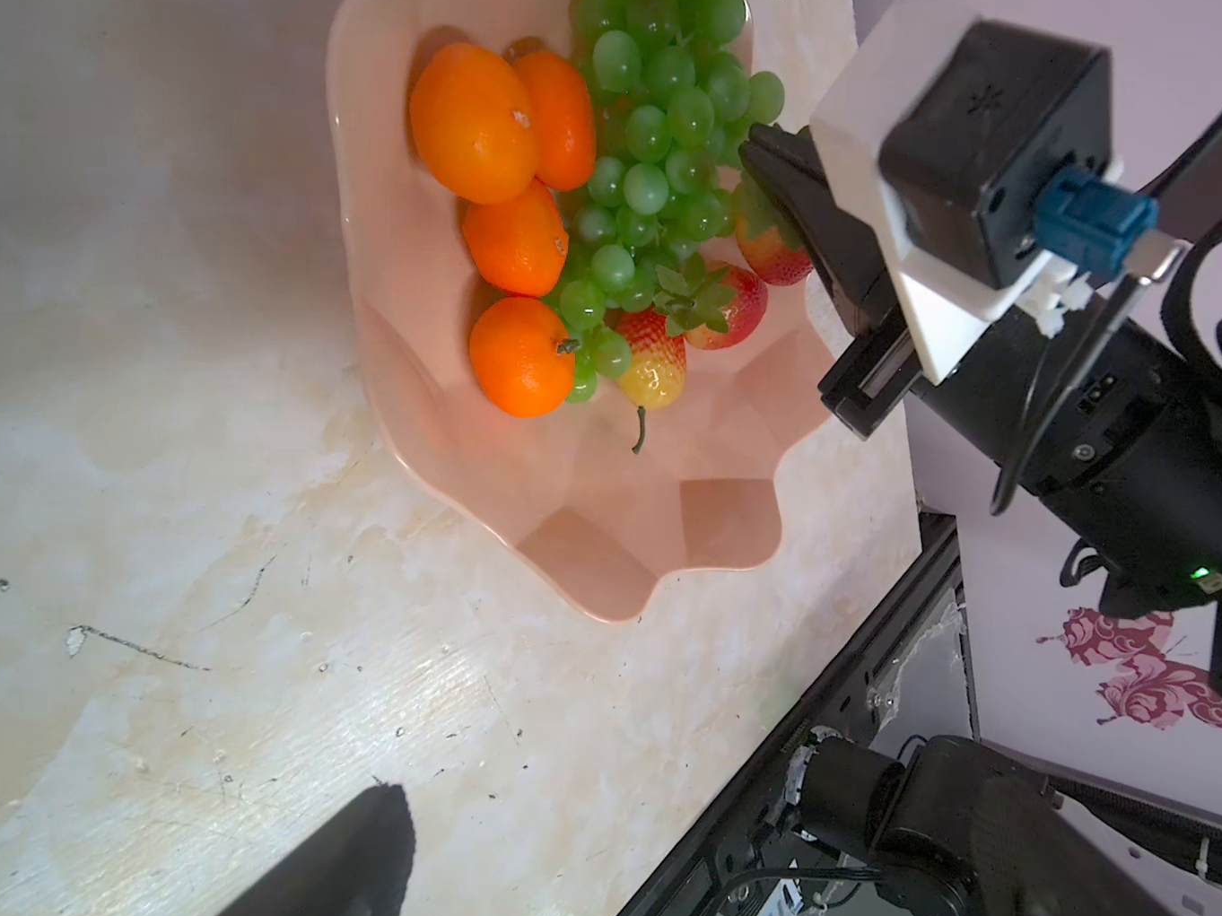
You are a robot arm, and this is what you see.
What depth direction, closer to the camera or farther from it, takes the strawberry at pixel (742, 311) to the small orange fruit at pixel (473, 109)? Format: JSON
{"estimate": "closer"}

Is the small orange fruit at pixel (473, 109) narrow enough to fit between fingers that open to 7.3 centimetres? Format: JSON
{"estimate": true}

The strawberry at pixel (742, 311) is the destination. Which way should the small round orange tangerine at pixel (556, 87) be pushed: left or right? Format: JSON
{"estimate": "right"}

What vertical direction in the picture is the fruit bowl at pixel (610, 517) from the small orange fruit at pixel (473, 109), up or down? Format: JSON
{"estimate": "down"}

